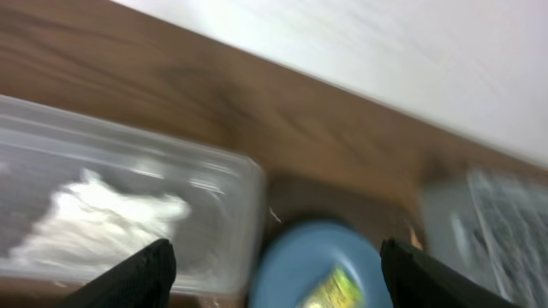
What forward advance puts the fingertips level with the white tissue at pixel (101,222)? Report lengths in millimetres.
161 millimeters
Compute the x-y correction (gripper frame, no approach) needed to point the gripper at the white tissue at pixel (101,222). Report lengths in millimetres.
186 millimeters left, 122 millimeters down
